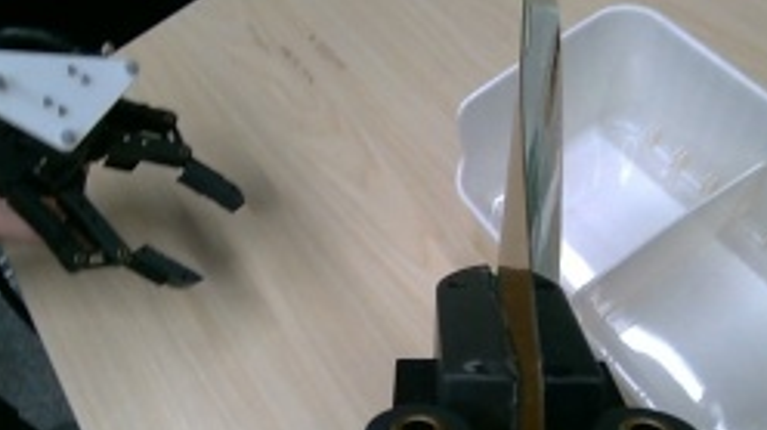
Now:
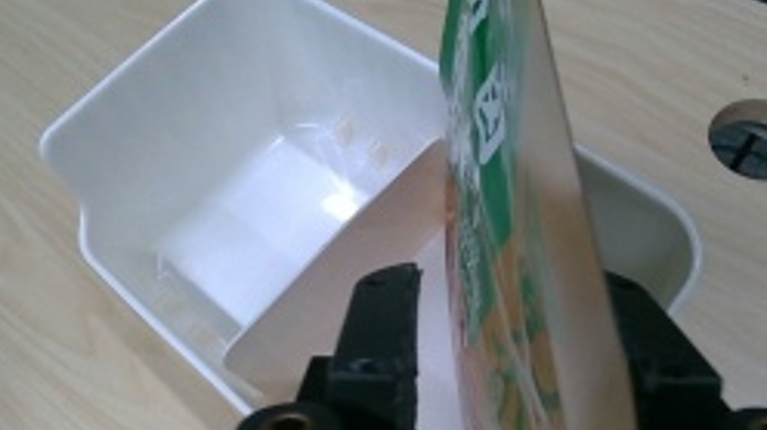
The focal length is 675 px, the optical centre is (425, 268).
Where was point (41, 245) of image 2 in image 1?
[392, 175]
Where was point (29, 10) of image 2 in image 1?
out of view
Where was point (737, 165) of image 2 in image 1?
out of view
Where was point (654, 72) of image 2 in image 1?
out of view
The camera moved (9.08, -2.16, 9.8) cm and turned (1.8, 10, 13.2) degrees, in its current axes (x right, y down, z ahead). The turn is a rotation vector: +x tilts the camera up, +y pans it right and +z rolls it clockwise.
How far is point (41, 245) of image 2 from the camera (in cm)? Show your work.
Same point in image 1: (392, 175)
Lens distortion: small
With the camera's turn undone = (392, 175) rotated by (-1.8, -10, -13.2) degrees = (254, 218)
Parallax in x = 254 - 41 = 213 px
Pixels from centre = 254 - 425 = -171 px
Depth = (focal length · move right - pixels from centre · move ahead) / parallax = (675 · 9.08 - (-171) · 9.8) / 213 = (6129 - (-1675.8)) / 213 = 7804.8 / 213 = 36.6 cm
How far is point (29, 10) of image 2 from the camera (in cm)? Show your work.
Same point in image 1: out of view, so can't triangulate
Depth by eye ≈ 44.2 cm
